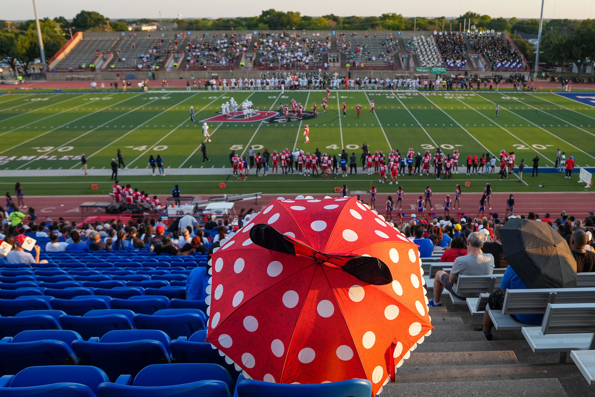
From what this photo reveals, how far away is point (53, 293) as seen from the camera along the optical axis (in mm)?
6055

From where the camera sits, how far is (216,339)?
302 centimetres

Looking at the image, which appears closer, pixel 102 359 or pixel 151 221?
pixel 102 359

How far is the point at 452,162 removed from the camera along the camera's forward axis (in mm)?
23750

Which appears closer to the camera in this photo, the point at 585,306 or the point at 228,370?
the point at 228,370

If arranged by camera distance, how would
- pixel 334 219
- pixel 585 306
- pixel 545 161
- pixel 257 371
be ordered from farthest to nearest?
pixel 545 161, pixel 585 306, pixel 334 219, pixel 257 371

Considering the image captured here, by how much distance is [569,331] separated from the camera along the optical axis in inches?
166

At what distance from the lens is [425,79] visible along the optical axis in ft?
190

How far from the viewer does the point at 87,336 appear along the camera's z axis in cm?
458

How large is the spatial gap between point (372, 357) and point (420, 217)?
1576 centimetres

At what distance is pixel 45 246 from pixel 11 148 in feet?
73.1

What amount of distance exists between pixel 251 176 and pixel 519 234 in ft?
68.1

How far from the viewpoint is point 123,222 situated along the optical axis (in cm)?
1848

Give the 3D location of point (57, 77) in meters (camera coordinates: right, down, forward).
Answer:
(-33.39, -16.85, 64.38)

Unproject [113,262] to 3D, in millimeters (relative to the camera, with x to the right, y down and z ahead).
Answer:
(-3598, 1257, 9055)

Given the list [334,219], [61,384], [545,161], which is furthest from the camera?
[545,161]

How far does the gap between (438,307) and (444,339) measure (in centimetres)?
128

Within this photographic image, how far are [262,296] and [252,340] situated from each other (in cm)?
28

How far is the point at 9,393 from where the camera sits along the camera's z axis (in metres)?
2.35

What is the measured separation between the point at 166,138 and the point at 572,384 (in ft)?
100

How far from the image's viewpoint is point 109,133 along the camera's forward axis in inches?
1315

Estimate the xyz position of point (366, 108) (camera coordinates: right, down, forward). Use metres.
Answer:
(6.19, -8.09, 41.50)

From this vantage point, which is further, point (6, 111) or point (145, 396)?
point (6, 111)
